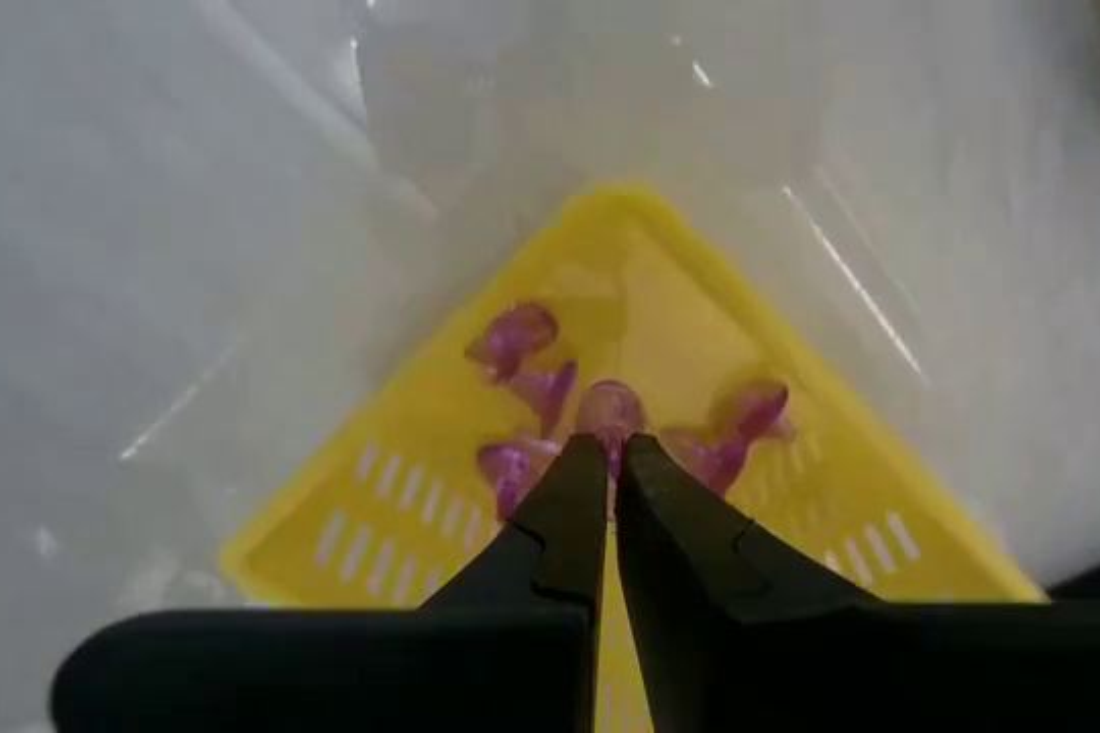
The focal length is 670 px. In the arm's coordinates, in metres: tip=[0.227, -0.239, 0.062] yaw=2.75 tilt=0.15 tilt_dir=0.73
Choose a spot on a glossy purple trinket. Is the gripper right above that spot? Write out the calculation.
Glossy purple trinket: pixel (606, 410)
Spot straight below the gripper: (616, 323)
Error right in the image ≈ -0.001 m
Error up in the image ≈ -0.024 m
Image right, in the arm's axes = (cos(yaw), sin(yaw)) = (cos(2.75), sin(2.75)) = (-0.924, 0.382)
Image up, in the arm's axes = (-sin(yaw), cos(yaw)) = (-0.382, -0.924)
Move = error right · image right + error up · image up = -0.001 · (-0.924, 0.382) + (-0.024) · (-0.382, -0.924) = (0.010, 0.022) m
Goal = tip + move = (0.227, -0.239) + (0.010, 0.022) = (0.237, -0.217) m
Length of the move = √(0.010² + 0.022²) = 0.024 m
Lined up (within 0.02 m)? 0.024 ≥ 0.02, so no
